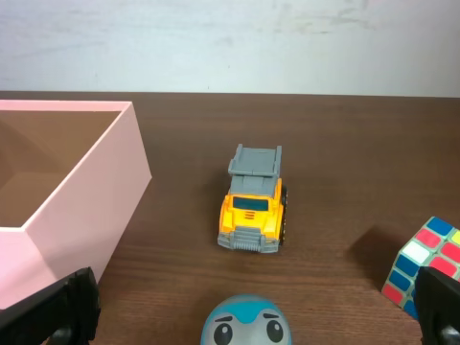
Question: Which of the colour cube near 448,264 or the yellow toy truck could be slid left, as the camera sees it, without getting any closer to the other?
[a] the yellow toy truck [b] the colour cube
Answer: a

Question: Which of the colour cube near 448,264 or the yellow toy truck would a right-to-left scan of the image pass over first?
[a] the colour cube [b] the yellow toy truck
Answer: a

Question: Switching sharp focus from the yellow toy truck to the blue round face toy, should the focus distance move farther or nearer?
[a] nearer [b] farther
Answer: a

